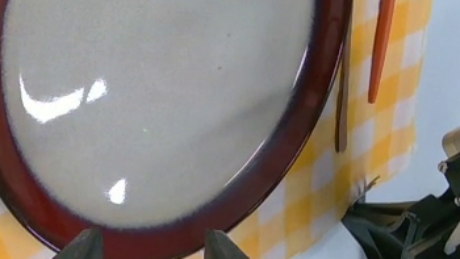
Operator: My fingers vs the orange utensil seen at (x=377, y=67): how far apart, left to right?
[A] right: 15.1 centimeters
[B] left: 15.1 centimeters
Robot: A
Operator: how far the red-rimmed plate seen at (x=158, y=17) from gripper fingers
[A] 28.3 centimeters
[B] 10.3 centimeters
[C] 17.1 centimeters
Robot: B
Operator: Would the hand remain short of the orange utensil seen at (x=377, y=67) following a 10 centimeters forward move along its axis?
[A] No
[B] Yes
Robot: B
